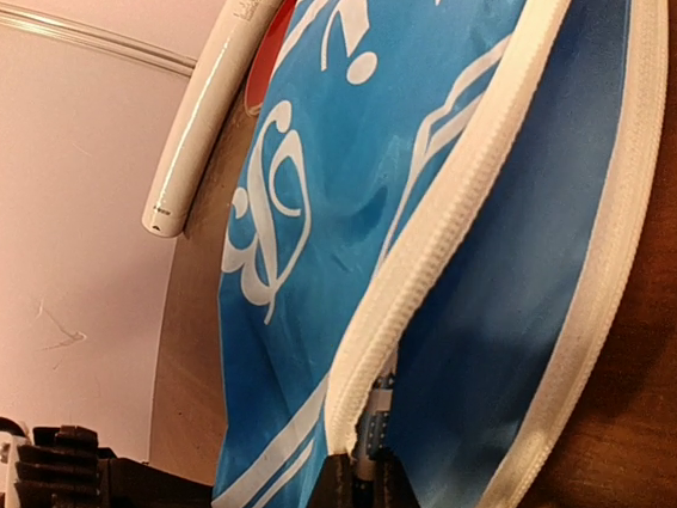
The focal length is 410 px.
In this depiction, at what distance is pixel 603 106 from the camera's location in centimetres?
8.6

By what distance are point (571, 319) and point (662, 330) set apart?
2.3 centimetres

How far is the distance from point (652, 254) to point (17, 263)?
0.740 meters

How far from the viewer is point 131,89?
634 mm

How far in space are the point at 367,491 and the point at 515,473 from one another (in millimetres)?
39

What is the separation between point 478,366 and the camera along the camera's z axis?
101 millimetres

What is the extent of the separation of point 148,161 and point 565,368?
2.313 feet

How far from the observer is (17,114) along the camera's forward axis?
1.692 feet

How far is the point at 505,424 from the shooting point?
0.295ft

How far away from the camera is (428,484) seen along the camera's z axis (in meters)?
0.103

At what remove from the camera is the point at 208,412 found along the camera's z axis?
0.318m

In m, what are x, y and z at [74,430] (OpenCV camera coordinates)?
(-0.074, 0.049, 0.089)

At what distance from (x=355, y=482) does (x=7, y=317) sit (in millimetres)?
686

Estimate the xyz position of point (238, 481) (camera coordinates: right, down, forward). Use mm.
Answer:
(-46, 101, 158)

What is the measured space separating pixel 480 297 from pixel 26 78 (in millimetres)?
792

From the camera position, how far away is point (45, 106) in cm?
54.6

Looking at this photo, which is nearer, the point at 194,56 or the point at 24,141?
the point at 24,141

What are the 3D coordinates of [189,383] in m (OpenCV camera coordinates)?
(-0.156, 0.134, 0.389)

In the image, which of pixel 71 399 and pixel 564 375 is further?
pixel 71 399

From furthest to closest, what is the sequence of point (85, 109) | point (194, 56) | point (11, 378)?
point (194, 56) > point (85, 109) > point (11, 378)

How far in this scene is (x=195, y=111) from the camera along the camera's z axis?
1.526 feet

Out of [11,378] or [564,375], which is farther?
[11,378]

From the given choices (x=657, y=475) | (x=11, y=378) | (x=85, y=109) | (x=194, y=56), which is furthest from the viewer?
(x=194, y=56)
